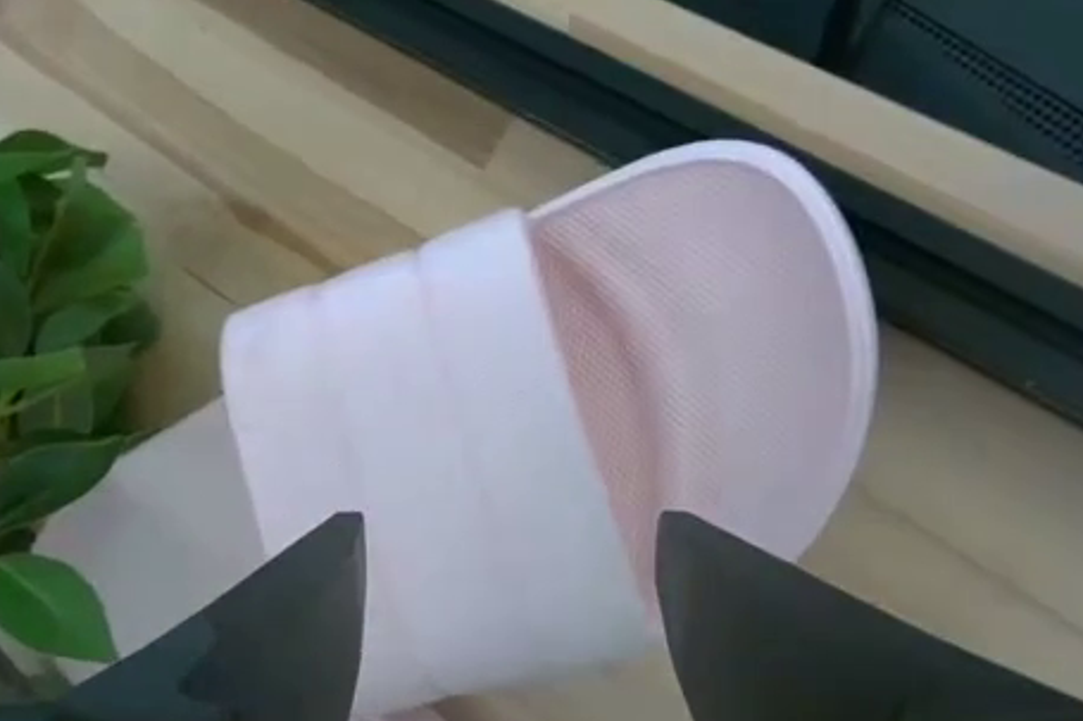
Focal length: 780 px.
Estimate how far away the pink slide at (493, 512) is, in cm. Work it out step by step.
Actual span ≈ 9.4 cm
Edges: (397, 254), (556, 678)
Span in the image = √((556 - 397)² + (678 - 254)²) = 453 px
Distance from the camera = focal length × actual span / span in the image = 780 × 9.4 / 453 = 16.2 cm
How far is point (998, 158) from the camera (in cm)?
16.5
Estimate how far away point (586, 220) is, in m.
0.158
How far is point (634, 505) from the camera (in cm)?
14.9
